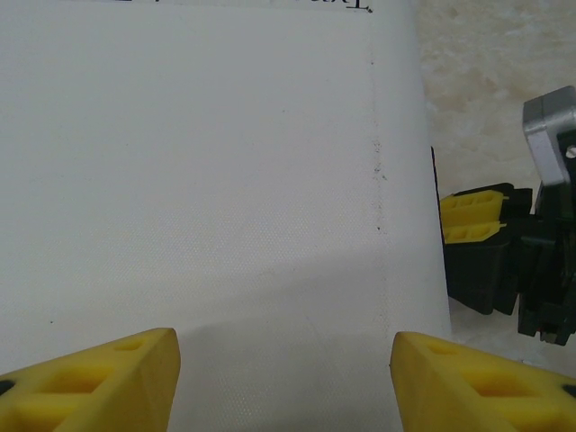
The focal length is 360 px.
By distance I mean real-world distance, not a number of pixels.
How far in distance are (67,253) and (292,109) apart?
0.346 ft

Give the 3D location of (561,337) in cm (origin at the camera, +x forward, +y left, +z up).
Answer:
(19.1, -15.2, -6.4)

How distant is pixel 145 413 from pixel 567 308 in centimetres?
20.4

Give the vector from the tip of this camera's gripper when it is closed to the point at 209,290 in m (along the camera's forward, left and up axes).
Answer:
(0.025, 0.025, 0.010)

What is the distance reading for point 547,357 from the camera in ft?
0.992

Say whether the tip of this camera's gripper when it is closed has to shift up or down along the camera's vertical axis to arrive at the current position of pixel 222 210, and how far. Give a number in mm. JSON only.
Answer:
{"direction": "up", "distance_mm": 37}

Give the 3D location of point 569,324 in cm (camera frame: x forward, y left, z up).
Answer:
(18.4, -15.1, -5.5)

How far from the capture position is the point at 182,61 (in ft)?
0.616

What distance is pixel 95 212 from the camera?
137 millimetres

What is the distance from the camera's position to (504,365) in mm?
71

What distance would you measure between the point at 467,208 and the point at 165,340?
0.728 ft

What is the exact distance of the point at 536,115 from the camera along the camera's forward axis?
0.557 feet

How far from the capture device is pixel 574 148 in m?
0.162

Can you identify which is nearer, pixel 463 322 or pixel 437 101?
pixel 463 322

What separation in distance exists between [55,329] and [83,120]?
0.355 feet

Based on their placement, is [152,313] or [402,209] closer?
[152,313]

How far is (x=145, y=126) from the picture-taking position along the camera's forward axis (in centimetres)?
17.9

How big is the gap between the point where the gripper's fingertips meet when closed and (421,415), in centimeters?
3.5

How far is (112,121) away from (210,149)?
0.072 m

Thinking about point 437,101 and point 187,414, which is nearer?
point 187,414

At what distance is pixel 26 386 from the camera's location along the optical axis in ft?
0.205

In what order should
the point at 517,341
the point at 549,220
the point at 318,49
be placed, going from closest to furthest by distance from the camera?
1. the point at 318,49
2. the point at 549,220
3. the point at 517,341

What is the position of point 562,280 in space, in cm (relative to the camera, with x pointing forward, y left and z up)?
(18.1, -14.5, -3.2)

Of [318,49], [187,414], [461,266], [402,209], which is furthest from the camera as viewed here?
[461,266]

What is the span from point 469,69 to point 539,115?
287 millimetres

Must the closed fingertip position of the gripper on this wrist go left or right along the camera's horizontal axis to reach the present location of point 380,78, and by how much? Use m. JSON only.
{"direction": "right", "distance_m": 0.043}

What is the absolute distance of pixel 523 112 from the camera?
179 mm
